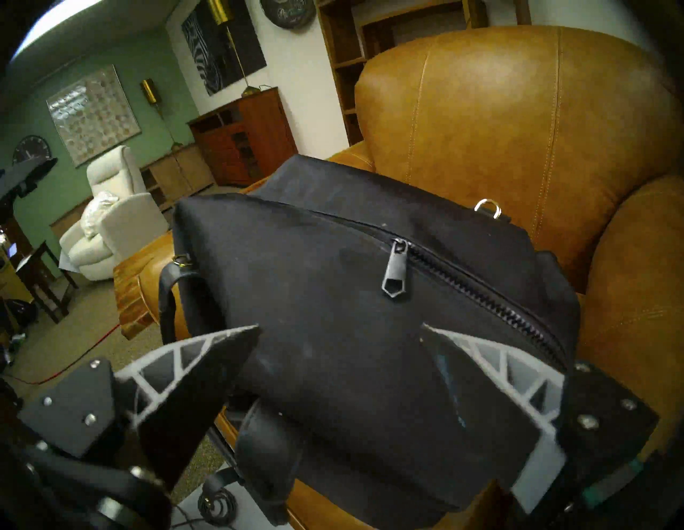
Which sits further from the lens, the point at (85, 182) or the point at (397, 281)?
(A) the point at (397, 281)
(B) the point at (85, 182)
B
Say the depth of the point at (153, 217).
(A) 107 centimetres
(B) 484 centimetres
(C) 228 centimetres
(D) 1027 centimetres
C
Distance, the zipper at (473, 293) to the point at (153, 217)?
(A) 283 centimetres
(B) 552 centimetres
A
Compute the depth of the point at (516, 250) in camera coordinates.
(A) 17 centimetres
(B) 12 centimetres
A
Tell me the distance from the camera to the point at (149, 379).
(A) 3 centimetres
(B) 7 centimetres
B
